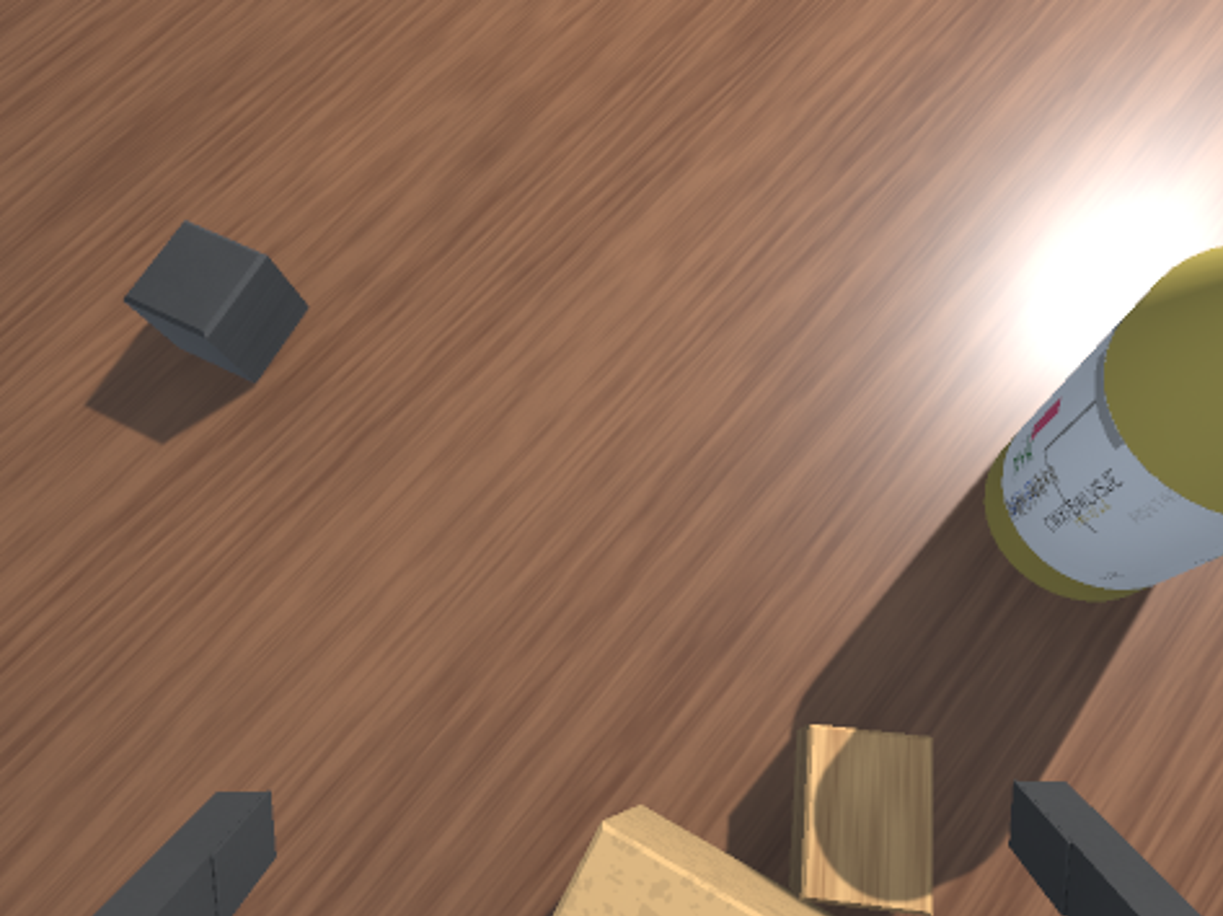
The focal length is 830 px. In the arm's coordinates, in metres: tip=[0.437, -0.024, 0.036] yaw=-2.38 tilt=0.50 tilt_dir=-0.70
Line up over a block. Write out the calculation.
Block: pixel (862, 818)
Going straight down, the gripper lands at: (668, 801)
Offset right in the picture ≈ 0.045 m
Offset up in the picture ≈ -0.002 m
Picture right, in the arm's axes = (cos(yaw), sin(yaw)) = (cos(-2.38), sin(-2.38)) = (-0.724, -0.690)
Picture up, in the arm's axes = (-sin(yaw), cos(yaw)) = (0.690, -0.724)
Move = offset right × picture right + offset up × picture up = 0.045 × (-0.724, -0.690) + (-0.002) × (0.690, -0.724) = (-0.034, -0.030) m
New position = tip + move = (0.437, -0.024) + (-0.034, -0.030) = (0.403, -0.054) m
Length of the move = √((-0.034)² + (-0.030)²) = 0.045 m
Lined up before the move (within 0.02 m)? 0.045 ≥ 0.02, so no
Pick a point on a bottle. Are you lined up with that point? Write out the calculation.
Bottle: pixel (1175, 428)
Going straight down, the gripper lands at: (668, 801)
Offset right in the picture ≈ 0.095 m
Offset up in the picture ≈ 0.064 m
Picture right, in the arm's axes = (cos(yaw), sin(yaw)) = (cos(-2.38), sin(-2.38)) = (-0.724, -0.690)
Picture up, in the arm's axes = (-sin(yaw), cos(yaw)) = (0.690, -0.724)
Move = offset right × picture right + offset up × picture up = 0.095 × (-0.724, -0.690) + 0.064 × (0.690, -0.724) = (-0.025, -0.112) m
New position = tip + move = (0.437, -0.024) + (-0.025, -0.112) = (0.412, -0.136) m
Length of the move = √((-0.025)² + (-0.112)²) = 0.115 m
Lined up (within 0.02 m)? 0.115 ≥ 0.02, so no
